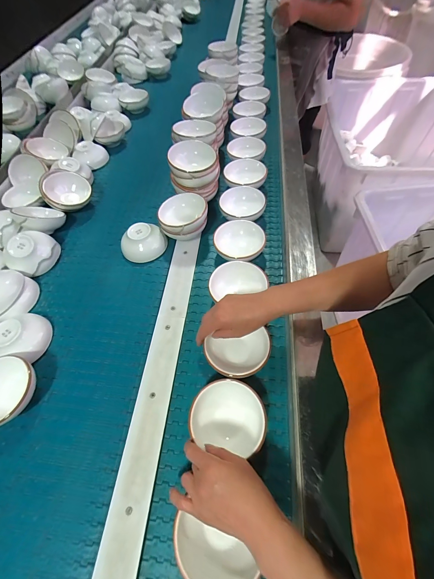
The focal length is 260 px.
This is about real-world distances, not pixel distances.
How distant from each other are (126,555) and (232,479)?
0.609 ft

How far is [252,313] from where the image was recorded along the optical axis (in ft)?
1.286

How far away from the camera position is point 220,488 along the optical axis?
287 millimetres

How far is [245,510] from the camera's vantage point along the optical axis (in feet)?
0.898

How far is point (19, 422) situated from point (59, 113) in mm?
827

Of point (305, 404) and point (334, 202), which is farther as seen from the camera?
point (334, 202)

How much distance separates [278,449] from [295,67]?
1.497 m

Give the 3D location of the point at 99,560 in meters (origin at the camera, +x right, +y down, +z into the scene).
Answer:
(-0.148, 0.339, 0.324)

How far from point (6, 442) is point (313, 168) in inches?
87.10

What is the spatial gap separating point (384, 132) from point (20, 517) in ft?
7.131

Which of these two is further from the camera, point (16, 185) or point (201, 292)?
point (16, 185)

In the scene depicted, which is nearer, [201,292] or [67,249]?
[201,292]

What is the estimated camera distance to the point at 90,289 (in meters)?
0.557

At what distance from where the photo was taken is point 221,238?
1.851ft

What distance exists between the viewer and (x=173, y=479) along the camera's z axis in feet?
1.216

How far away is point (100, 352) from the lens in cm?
48.3

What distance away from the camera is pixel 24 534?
1.150ft

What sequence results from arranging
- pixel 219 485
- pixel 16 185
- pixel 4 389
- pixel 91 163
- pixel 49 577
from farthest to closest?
pixel 91 163 > pixel 16 185 > pixel 4 389 > pixel 49 577 > pixel 219 485

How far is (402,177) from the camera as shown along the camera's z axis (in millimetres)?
1030

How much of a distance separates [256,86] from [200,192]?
590mm

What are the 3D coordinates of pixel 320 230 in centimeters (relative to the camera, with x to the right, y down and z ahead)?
(64.2, -36.7, 159.4)

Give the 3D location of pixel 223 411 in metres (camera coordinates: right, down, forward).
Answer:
(0.011, 0.190, 0.403)

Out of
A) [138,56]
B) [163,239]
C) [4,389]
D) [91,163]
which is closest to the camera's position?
[4,389]
